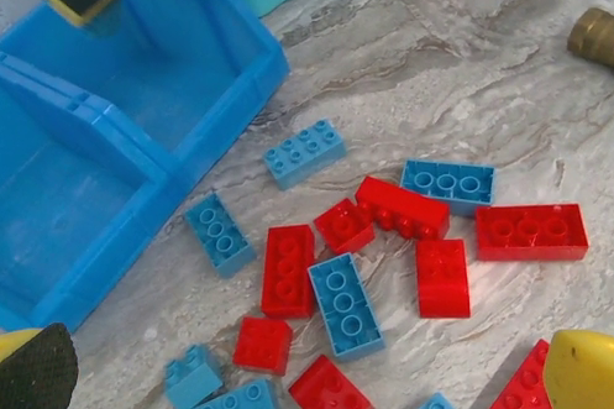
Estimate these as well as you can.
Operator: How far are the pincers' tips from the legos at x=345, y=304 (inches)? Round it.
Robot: ~9in
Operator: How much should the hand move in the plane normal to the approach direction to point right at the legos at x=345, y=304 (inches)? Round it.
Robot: 1in right; 6in down
